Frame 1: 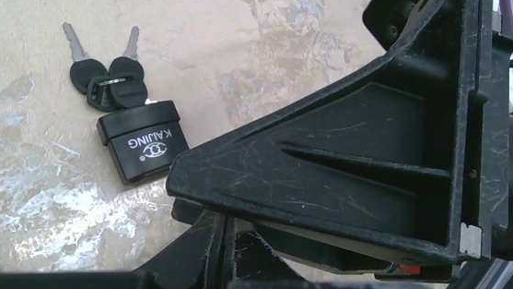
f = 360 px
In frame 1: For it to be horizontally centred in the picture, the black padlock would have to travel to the right.
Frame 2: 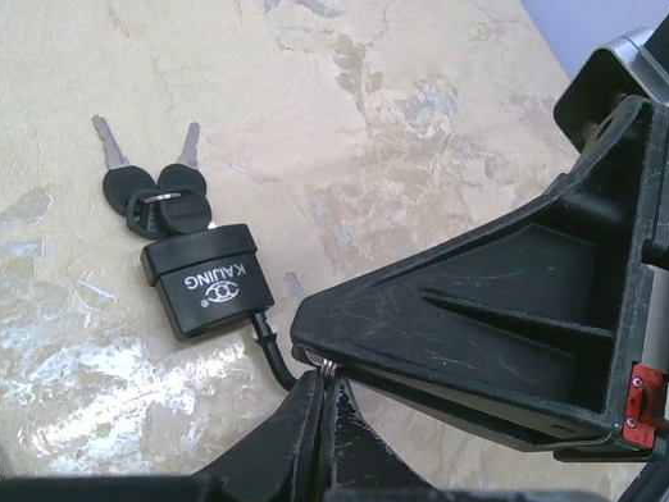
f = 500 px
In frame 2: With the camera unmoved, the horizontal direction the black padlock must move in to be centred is right.
